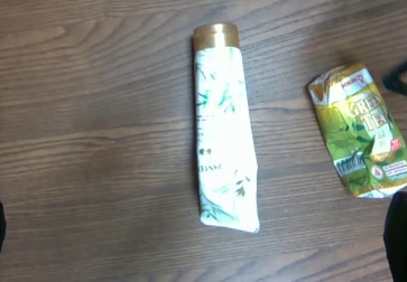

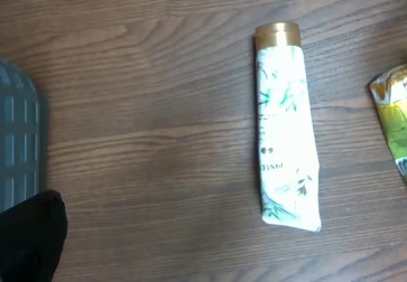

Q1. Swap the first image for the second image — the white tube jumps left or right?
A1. right

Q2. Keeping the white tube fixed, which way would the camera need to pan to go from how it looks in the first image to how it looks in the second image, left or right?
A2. left

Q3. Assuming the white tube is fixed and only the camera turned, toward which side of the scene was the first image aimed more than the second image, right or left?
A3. right

